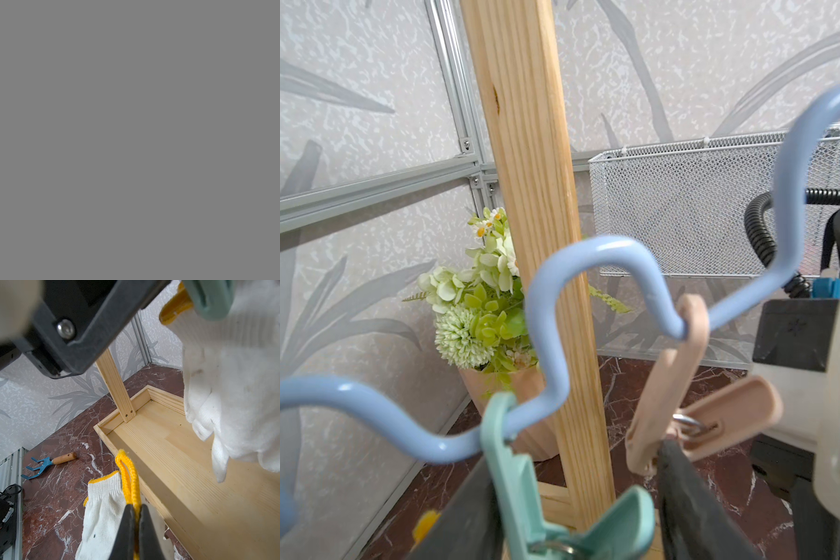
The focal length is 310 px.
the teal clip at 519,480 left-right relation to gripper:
left
